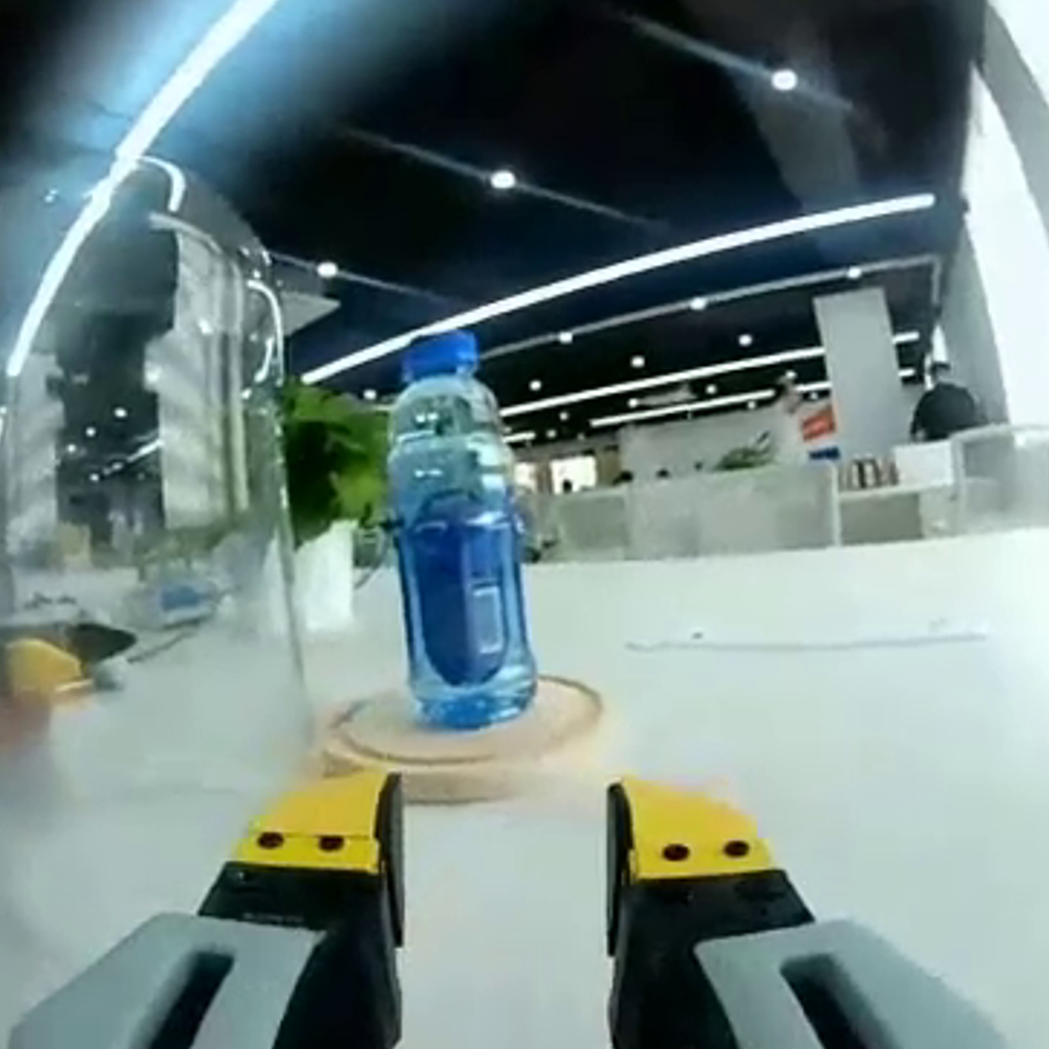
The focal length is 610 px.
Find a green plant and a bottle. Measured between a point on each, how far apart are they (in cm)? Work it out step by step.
Green plant: at (336, 440), depth ≈ 64.8 cm
Bottle: at (452, 460), depth ≈ 30.2 cm
Gap in the image plane ≈ 16.1 cm
Depth gap = 64.8 - 30.2 = 34.6 cm
Straight-line distance = √(gap in the image plane² + depth gap²) = √(16.1² + 34.6²) = 38.2 cm
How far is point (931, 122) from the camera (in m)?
2.410
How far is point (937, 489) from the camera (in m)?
2.318
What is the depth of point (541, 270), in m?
4.181
